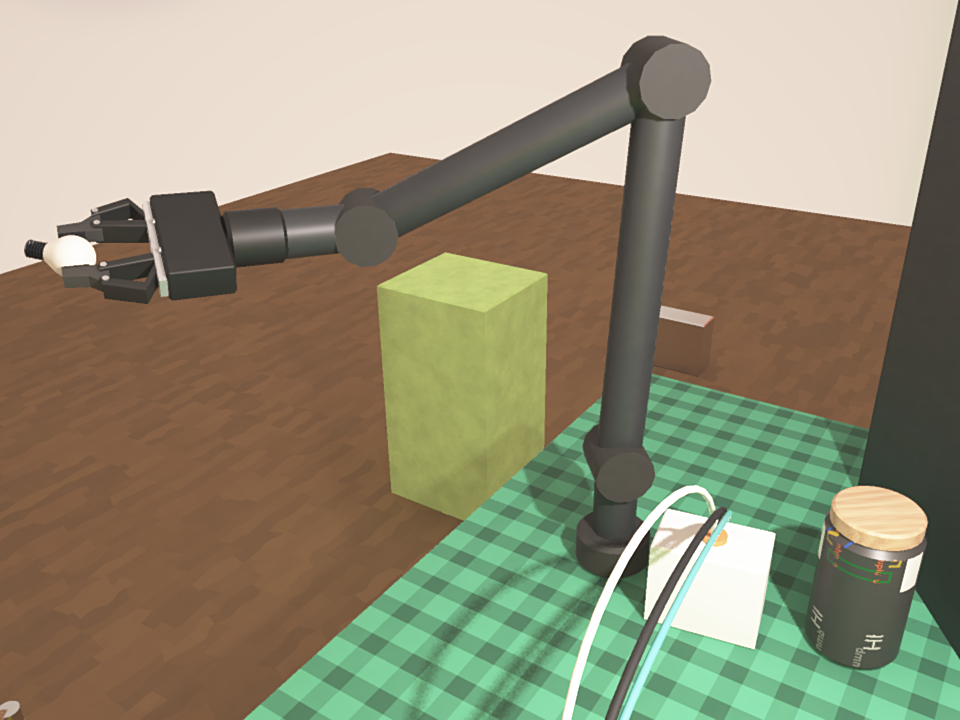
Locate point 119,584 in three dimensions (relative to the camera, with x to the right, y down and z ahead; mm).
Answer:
(-923, 575, 2242)

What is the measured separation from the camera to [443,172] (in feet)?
2.25

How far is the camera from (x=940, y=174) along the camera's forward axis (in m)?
0.73

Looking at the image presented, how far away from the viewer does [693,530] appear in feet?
2.41

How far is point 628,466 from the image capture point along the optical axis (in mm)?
753

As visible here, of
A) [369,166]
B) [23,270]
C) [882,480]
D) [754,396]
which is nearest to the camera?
[882,480]

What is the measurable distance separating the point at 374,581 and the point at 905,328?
1.69 meters

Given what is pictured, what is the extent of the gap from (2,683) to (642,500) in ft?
5.60

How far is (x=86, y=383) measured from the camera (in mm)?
3262

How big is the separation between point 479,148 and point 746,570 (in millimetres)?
391

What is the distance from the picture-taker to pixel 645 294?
27.27 inches

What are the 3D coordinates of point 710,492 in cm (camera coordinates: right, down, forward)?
(24.3, 14.0, 92.4)

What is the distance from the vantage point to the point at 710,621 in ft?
2.38

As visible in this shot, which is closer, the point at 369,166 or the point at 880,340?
the point at 880,340

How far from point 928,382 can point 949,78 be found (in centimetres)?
25.4

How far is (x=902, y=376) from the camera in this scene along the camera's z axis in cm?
80.6

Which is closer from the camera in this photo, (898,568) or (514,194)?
(898,568)

